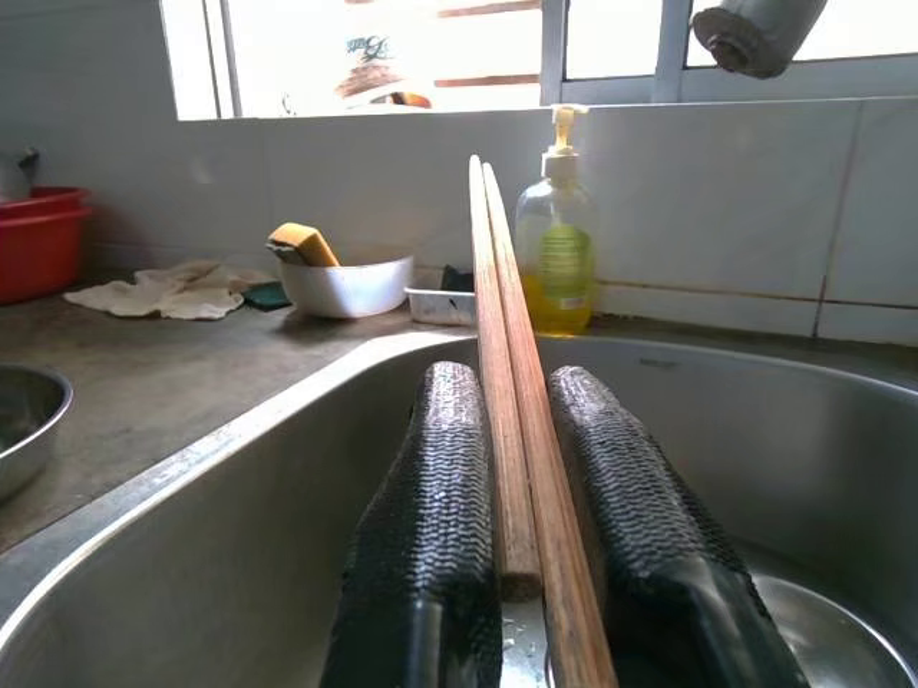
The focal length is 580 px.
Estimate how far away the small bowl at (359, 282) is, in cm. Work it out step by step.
True size ≈ 12.3 cm
Opposite edges: (281, 282), (408, 282)
Apparent size = 408 - 281 = 127 px
Distance = focal length * true size / apparent size = 580 * 12.3 / 127 = 56.2 cm
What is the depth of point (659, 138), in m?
0.504
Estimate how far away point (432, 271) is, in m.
0.614
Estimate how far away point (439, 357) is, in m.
0.505
